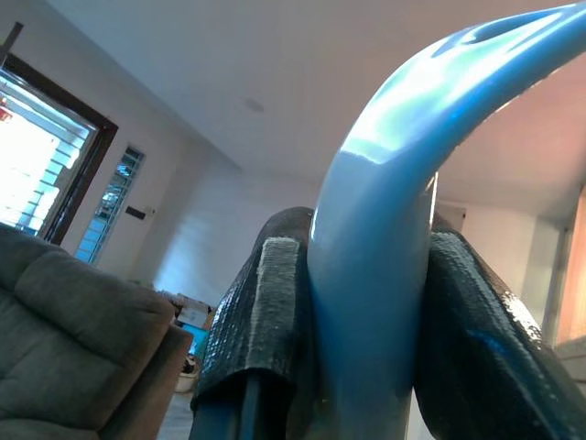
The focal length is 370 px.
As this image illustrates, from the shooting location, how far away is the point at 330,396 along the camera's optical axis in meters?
0.068

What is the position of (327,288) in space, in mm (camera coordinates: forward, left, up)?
(62, -6, -12)

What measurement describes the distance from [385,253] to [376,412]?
0.106 feet

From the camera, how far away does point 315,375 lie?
6.6 centimetres

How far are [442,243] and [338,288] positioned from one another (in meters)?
0.022

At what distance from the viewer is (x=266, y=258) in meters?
0.067

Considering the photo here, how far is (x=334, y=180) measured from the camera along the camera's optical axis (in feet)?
0.209

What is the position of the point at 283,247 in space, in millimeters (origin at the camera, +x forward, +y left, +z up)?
(69, 2, -6)

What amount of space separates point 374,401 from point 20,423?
1011 mm

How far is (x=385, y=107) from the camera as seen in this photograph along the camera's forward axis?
2.52 inches

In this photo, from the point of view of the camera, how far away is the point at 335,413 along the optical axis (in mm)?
69

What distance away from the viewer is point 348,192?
6.0 cm

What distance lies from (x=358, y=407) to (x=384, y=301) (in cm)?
2.3

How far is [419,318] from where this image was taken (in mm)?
64
